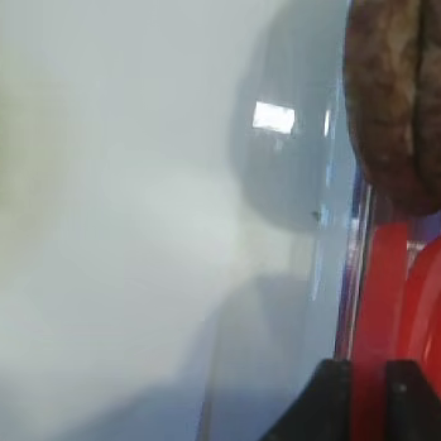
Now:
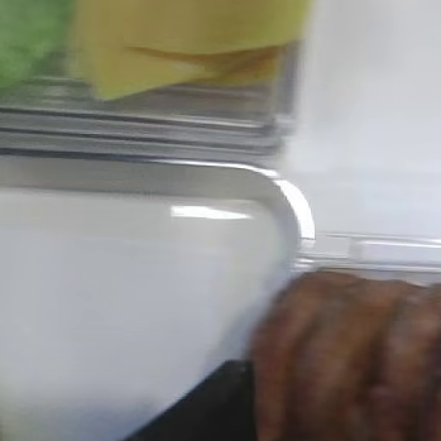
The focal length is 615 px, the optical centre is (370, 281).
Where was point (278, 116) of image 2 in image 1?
out of view
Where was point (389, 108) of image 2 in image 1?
out of view
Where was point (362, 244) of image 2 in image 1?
out of view
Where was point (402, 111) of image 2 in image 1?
out of view
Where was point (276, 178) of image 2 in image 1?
out of view
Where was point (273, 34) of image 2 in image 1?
out of view
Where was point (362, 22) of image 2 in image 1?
out of view
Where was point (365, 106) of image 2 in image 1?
out of view
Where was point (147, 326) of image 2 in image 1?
out of view
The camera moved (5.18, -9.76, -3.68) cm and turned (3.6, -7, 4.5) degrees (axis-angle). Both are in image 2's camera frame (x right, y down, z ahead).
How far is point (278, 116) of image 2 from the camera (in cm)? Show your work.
Same point in image 1: out of view, so can't triangulate
Estimated depth ~ 22.1 cm
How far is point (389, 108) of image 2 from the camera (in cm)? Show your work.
Same point in image 1: out of view, so can't triangulate
Estimated depth ~ 27.0 cm
